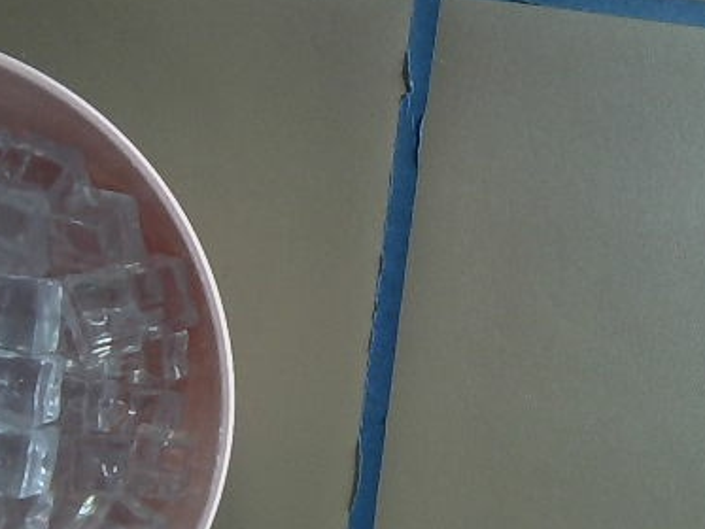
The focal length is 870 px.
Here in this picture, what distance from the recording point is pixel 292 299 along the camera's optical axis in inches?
13.21

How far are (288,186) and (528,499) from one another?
0.153 meters

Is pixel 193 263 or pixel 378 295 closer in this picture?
pixel 193 263

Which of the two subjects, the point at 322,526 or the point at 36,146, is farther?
the point at 322,526

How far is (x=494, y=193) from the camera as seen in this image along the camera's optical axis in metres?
0.336

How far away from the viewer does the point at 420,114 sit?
1.104ft

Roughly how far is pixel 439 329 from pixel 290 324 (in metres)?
0.058

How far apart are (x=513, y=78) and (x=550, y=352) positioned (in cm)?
10.6

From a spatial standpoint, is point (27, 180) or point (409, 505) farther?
point (409, 505)

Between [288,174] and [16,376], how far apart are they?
0.402 feet

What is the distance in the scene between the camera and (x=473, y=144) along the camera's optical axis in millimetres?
337

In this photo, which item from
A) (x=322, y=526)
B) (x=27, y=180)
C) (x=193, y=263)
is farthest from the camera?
(x=322, y=526)

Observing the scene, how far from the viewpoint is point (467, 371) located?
1.102 ft

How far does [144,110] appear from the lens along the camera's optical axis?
0.336 metres

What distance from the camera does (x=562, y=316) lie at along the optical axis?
33.6cm

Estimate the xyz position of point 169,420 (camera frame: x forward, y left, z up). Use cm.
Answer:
(29.0, 6.1, -5.2)

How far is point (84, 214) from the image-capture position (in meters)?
0.287

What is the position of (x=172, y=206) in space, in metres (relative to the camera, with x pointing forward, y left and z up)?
(0.241, 0.049, 0.016)

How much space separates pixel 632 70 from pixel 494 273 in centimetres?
9.3

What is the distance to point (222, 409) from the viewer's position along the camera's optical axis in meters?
0.243

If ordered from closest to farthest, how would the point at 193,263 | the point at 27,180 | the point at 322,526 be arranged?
the point at 193,263 < the point at 27,180 < the point at 322,526

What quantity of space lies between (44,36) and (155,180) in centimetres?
13.1

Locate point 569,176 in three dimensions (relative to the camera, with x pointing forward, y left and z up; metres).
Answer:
(0.337, -0.084, 0.034)
